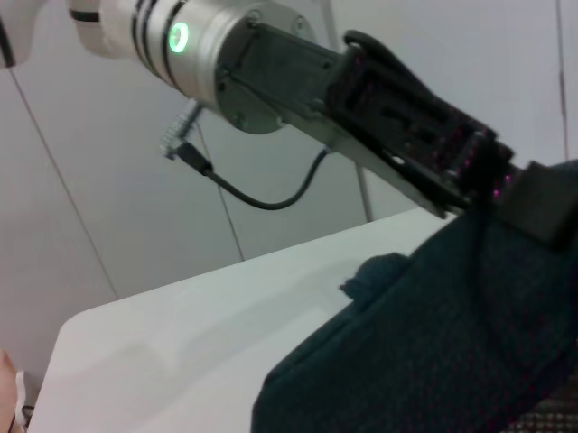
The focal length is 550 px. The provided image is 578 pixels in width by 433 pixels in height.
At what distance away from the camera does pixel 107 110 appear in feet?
4.052

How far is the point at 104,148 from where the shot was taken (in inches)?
50.60

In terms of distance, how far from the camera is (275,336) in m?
0.542

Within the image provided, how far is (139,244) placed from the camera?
57.44 inches

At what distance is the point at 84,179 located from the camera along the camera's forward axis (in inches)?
52.12

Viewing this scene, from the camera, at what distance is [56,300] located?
1.523 m

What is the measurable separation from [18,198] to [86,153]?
0.693 feet

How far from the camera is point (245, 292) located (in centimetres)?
62.6

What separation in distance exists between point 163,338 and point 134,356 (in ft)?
0.112

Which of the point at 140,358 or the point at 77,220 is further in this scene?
the point at 77,220

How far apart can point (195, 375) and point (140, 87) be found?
862 millimetres

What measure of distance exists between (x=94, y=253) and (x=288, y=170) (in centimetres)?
56.4

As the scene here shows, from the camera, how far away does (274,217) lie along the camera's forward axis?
1459mm

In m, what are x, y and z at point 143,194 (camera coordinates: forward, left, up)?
(1.372, 0.380, 0.059)

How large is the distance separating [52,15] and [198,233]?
0.618 meters

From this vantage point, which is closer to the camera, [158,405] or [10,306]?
[158,405]

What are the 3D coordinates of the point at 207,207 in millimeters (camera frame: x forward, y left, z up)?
(1425, 229, 27)

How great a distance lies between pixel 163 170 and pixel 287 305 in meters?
0.845

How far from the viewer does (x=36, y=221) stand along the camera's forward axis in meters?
1.377

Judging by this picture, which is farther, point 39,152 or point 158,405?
point 39,152

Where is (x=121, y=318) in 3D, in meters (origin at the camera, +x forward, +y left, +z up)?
(0.634, 0.200, -0.116)
